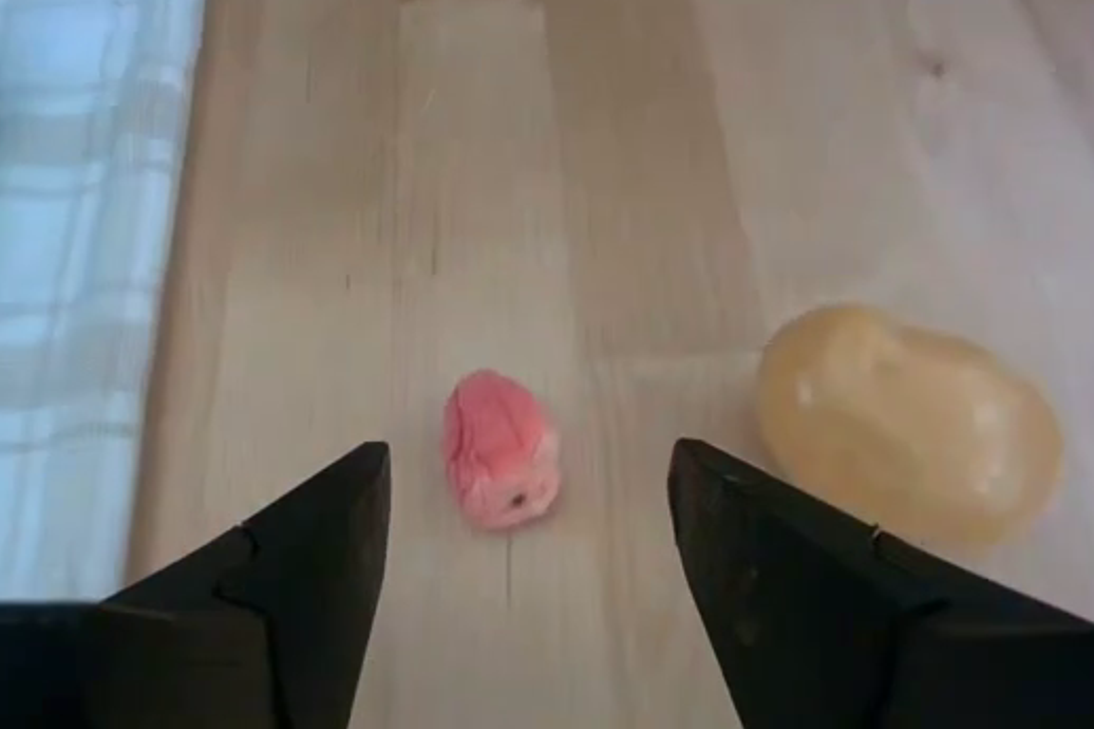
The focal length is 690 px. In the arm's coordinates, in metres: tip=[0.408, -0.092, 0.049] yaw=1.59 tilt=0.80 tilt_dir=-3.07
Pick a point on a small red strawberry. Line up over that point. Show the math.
Small red strawberry: pixel (499, 455)
Spot straight below the gripper: (512, 542)
Offset right in the image ≈ -0.003 m
Offset up in the image ≈ 0.014 m
Image right, in the arm's axes = (cos(yaw), sin(yaw)) = (cos(1.59), sin(1.59)) = (-0.019, 1.000)
Image up, in the arm's axes = (-sin(yaw), cos(yaw)) = (-1.000, -0.019)
Move = offset right × image right + offset up × image up = -0.003 × (-0.019, 1.000) + 0.014 × (-1.000, -0.019) = (-0.014, -0.003) m
Target = tip + move = (0.408, -0.092) + (-0.014, -0.003) = (0.394, -0.095) m
Length of the move = √((-0.014)² + (-0.003)²) = 0.014 m
Already lined up (within 0.02 m)? 0.014 < 0.02, so yes
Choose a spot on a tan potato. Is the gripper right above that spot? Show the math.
Tan potato: pixel (907, 419)
Spot straight below the gripper: (512, 542)
Offset right in the image ≈ 0.073 m
Offset up in the image ≈ 0.015 m
Image right, in the arm's axes = (cos(yaw), sin(yaw)) = (cos(1.59), sin(1.59)) = (-0.019, 1.000)
Image up, in the arm's axes = (-sin(yaw), cos(yaw)) = (-1.000, -0.019)
Move = offset right × image right + offset up × image up = 0.073 × (-0.019, 1.000) + 0.015 × (-1.000, -0.019) = (-0.016, 0.073) m
Target = tip + move = (0.408, -0.092) + (-0.016, 0.073) = (0.392, -0.019) m
Length of the move = √((-0.016)² + 0.073²) = 0.075 m
Lined up (within 0.02 m)? 0.075 ≥ 0.02, so no
